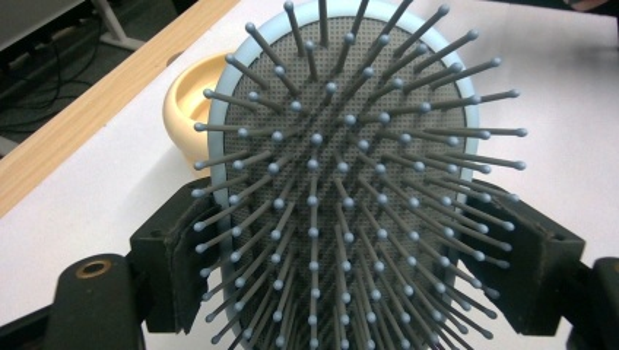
At what distance from the camera does the surface at 118,37 appear? Use centimetres. Approximately 157.3 centimeters
How distant is the surface at 193,79 from the surface at 527,185? Use centimetres. Approximately 28.9 centimeters
camera to the surface at 527,185 longer than camera to the surface at 266,197? (yes/no) Yes
Pick the nearer of the surface at 516,184 and the surface at 70,70. The surface at 516,184
Relative to the camera, is the surface at 193,79 farther off than the surface at 234,48? (yes/no) No
What distance is there between the surface at 266,197 and the surface at 70,70? Use centimetres. Approximately 190.8 centimeters
